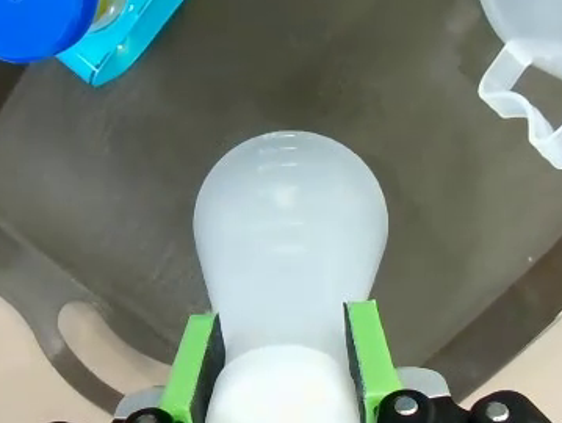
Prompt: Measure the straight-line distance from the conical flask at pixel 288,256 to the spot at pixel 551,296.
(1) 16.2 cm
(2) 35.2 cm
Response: 1

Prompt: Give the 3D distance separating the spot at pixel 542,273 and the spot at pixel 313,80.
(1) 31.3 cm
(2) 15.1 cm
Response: 2

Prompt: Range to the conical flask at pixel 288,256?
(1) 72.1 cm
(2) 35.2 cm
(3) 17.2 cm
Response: 3

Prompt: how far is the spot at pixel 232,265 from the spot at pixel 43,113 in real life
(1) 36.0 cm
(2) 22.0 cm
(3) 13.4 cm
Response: 3

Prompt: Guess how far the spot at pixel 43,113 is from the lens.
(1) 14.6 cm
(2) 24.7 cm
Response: 2

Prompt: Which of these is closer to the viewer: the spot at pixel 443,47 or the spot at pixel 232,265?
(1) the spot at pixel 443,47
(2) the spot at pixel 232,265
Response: 2

